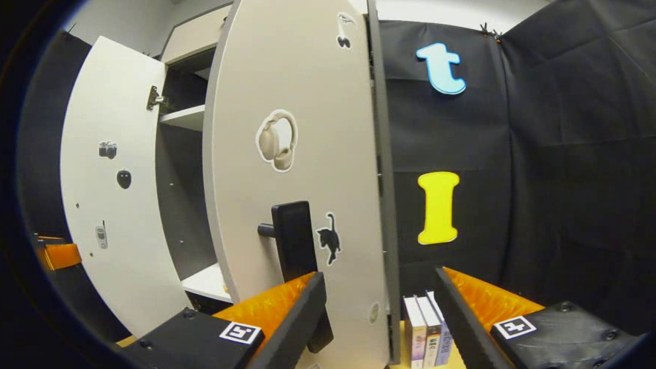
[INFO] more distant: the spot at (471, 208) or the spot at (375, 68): the spot at (471, 208)
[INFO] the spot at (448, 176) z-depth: 33.5 inches
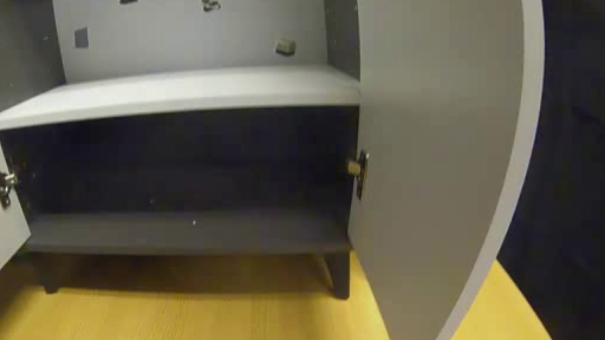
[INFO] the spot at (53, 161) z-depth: 21.5 inches
